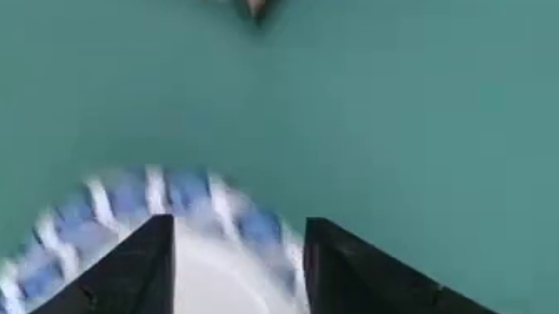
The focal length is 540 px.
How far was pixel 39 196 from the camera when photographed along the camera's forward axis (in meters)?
0.275

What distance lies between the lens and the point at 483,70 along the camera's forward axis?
0.865ft

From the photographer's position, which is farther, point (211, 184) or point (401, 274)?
point (211, 184)

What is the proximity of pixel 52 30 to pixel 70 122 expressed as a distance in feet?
0.167

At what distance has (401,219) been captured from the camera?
273mm

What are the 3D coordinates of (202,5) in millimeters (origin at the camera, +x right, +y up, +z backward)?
(-40, 77, -272)

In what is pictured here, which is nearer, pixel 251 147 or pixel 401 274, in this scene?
pixel 401 274

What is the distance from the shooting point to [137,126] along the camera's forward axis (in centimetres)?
27.3

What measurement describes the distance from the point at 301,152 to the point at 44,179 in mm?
137

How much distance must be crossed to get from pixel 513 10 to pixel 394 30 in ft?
0.168

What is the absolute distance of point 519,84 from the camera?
0.264m

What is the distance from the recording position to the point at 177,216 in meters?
0.233

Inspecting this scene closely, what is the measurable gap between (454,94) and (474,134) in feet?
0.068

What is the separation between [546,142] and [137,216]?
0.617 ft

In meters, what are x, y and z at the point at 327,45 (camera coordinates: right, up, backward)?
(0.022, 0.054, -0.268)

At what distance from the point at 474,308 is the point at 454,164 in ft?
0.678

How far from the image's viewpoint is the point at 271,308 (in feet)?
0.841

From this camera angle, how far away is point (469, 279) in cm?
27.2

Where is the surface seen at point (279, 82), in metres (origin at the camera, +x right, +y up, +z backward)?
(-0.001, 0.037, -0.271)

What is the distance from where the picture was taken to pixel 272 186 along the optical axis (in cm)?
27.3
